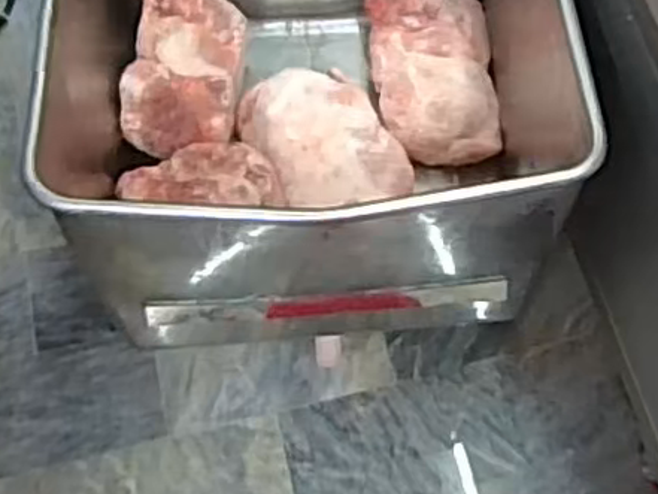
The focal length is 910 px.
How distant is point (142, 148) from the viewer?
145.6 cm

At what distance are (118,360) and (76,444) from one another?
0.493 feet

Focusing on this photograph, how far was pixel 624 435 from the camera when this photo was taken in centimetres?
158.8

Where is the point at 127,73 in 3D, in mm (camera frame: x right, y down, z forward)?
(-317, -275, 1443)

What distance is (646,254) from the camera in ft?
4.014

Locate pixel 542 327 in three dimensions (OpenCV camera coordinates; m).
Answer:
(0.384, 0.142, 1.641)

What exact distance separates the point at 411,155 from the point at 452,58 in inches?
6.96

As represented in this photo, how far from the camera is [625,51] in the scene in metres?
1.147

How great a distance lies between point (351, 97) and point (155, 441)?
0.666 meters

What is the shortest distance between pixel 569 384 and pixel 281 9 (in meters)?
0.845

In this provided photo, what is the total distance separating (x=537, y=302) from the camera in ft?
5.447

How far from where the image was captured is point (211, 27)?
1.500 meters

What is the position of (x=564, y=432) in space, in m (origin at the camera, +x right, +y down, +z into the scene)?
(0.407, 0.315, 1.588)

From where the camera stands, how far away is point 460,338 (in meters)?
1.651

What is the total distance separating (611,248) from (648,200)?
0.126 m

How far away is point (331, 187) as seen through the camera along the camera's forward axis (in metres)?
1.404

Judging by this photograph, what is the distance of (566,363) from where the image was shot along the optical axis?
1618mm

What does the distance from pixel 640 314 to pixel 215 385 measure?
0.741m
